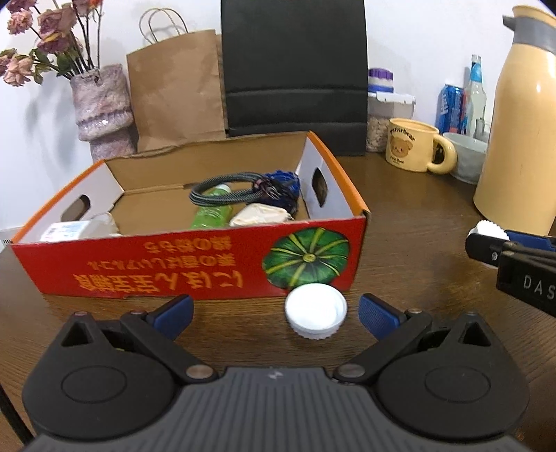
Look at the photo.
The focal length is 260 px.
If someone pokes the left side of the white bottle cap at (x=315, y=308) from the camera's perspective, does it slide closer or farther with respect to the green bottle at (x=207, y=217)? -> Farther
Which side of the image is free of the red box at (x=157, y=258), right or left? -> Right
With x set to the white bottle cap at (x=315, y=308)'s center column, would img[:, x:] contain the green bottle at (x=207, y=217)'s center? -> No
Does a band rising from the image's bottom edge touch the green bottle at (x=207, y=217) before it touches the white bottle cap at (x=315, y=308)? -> No
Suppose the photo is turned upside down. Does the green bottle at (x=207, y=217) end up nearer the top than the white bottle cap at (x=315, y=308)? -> No
